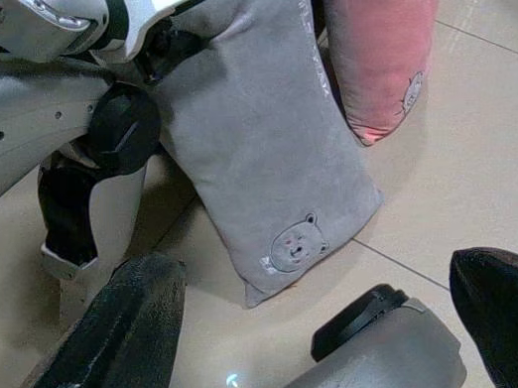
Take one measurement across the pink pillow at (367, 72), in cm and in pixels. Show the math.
True size: about 13.9 cm
Edge pixels: (335, 72), (427, 72)
Size in pixels = 427 - 335 = 92 px
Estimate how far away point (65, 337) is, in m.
0.064
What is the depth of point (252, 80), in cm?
41.1
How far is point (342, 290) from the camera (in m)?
0.601
